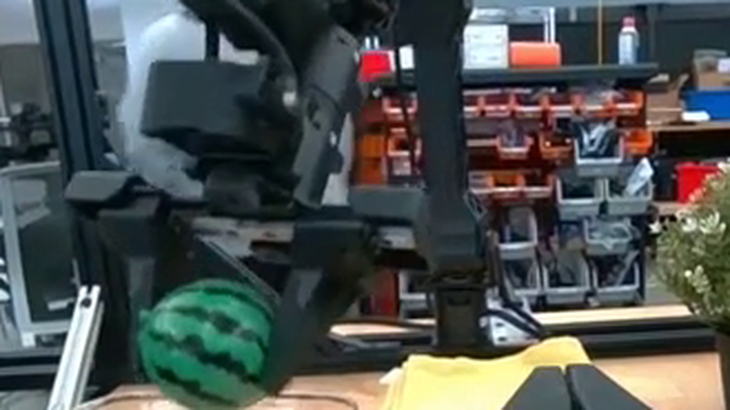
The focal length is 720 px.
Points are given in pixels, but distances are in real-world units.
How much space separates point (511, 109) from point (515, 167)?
17.9 centimetres

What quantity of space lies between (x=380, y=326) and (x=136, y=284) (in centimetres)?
50.9

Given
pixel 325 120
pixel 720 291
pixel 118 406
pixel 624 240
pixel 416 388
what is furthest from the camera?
pixel 624 240

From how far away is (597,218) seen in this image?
7.014ft

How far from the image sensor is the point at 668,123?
3388 mm

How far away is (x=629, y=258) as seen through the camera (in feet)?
7.05

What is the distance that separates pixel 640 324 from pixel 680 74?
3.18m

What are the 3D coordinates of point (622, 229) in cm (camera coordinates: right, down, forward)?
(79.3, 7.1, 212.9)

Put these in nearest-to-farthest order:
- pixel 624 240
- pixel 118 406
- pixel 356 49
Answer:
pixel 356 49 → pixel 118 406 → pixel 624 240

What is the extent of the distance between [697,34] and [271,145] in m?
3.74

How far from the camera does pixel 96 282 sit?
2.492 ft

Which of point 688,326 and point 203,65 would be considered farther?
point 688,326

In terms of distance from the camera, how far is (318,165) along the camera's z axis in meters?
0.38

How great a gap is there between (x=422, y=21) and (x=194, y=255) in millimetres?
367

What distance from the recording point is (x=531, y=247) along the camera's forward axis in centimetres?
221.2

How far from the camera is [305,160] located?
14.37 inches

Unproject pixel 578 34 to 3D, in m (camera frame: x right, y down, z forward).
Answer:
(1.230, -0.985, 4.092)

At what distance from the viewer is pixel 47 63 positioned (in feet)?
2.42

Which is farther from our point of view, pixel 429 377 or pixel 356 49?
pixel 429 377

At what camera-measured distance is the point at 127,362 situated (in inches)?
30.35

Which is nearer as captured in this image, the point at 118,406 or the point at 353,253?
the point at 353,253

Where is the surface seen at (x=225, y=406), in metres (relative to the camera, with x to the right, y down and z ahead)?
(-0.060, 0.089, 0.324)

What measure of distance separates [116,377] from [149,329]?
1.580 feet
